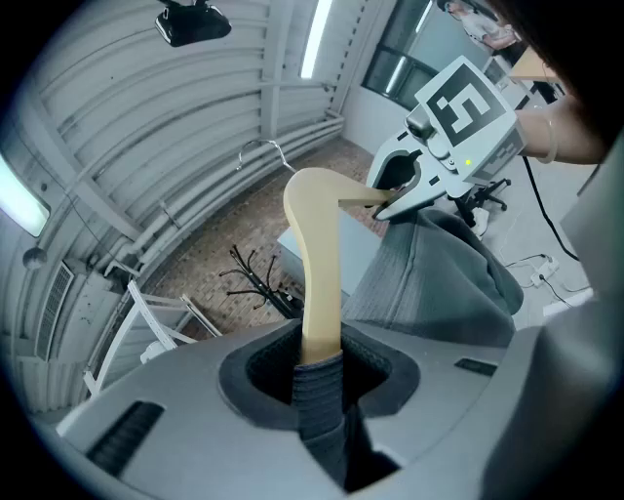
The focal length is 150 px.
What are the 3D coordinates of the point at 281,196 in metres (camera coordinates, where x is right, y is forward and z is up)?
(-0.403, 1.782, 0.657)

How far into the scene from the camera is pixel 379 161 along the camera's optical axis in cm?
16.8

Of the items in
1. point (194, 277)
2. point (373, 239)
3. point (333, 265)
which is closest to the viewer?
point (333, 265)

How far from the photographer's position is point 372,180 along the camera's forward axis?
18.1cm

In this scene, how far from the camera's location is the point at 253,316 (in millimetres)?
1189

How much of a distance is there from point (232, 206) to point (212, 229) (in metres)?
0.371

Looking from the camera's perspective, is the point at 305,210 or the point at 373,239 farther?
the point at 373,239

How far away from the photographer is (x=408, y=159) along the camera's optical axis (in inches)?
5.86

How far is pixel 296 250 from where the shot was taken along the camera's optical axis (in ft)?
2.839

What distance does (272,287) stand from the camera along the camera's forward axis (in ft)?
4.375

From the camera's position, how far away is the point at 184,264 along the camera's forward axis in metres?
1.204

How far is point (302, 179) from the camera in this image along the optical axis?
0.385 ft

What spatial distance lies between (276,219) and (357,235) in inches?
38.93

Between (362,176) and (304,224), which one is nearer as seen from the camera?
(304,224)

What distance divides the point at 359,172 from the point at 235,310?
2.717m

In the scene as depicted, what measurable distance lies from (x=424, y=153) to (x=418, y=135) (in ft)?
0.072

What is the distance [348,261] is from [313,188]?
84.5 centimetres

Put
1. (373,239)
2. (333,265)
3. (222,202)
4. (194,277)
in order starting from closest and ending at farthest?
(333,265) < (373,239) < (194,277) < (222,202)

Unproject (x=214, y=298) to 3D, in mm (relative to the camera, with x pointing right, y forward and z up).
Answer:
(-908, 1164, -456)

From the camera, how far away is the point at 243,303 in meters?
1.216

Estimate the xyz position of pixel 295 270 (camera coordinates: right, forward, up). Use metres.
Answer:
(-0.133, 1.125, -0.173)

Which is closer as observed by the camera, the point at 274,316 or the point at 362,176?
the point at 274,316

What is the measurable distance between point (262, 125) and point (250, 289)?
2.086m
